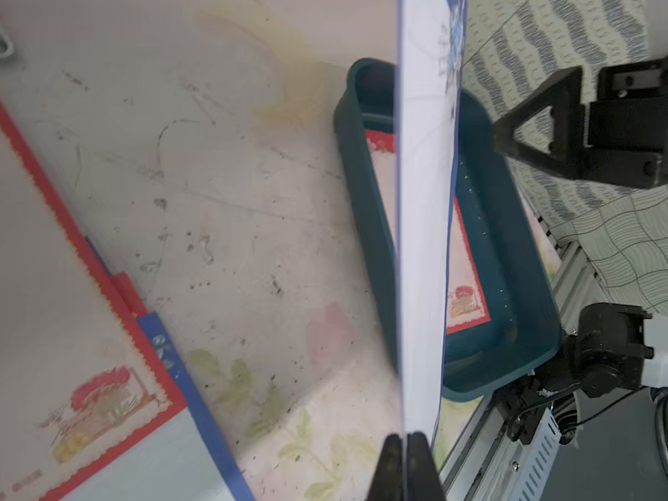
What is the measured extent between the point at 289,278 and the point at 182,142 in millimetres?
144

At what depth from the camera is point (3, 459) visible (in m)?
0.248

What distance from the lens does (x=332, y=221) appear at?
1.323 ft

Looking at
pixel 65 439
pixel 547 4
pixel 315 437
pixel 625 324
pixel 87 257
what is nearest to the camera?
pixel 65 439

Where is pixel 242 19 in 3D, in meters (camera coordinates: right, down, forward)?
(-0.096, -0.240, 0.437)

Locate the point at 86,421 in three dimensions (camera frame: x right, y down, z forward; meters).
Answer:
(-0.148, 0.098, 0.267)

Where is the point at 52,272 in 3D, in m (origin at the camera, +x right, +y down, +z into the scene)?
(-0.178, 0.013, 0.284)

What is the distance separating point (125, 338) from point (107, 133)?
0.154 m

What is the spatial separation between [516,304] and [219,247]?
14.57 inches

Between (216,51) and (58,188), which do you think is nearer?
(58,188)

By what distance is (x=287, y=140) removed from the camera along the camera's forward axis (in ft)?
1.352

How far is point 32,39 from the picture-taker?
0.333 m

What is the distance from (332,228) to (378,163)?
0.110m

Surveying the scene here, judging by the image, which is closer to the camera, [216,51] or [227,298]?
[227,298]

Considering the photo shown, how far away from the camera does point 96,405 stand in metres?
0.271

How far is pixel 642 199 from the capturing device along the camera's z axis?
543mm

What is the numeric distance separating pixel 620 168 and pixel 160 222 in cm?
33.3

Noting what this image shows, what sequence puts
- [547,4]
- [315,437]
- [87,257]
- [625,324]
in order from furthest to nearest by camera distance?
[547,4] → [625,324] → [315,437] → [87,257]

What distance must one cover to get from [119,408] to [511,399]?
388 mm

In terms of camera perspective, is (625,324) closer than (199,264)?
No

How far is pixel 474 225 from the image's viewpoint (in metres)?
0.503

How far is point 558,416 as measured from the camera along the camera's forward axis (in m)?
0.466

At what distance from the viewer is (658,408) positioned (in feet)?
1.902
